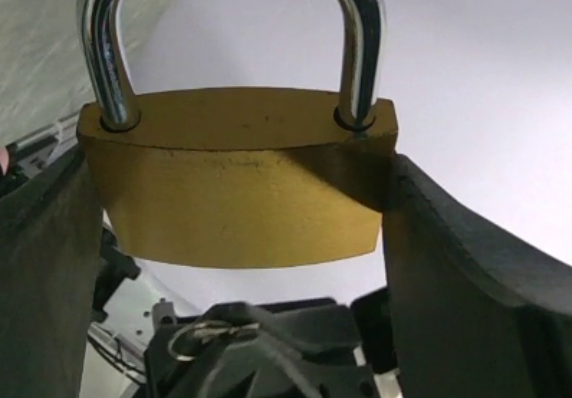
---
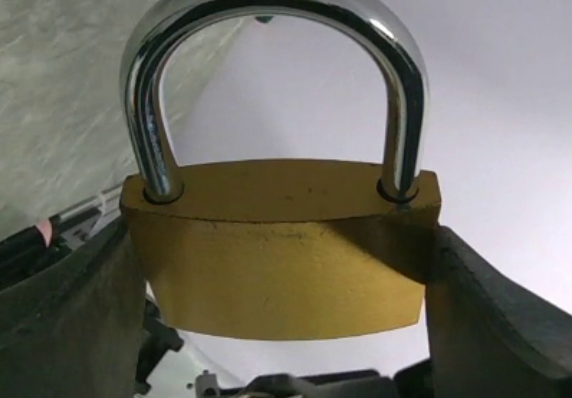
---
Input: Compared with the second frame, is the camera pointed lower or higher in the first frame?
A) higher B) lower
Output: B
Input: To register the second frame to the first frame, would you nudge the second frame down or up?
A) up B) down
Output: A
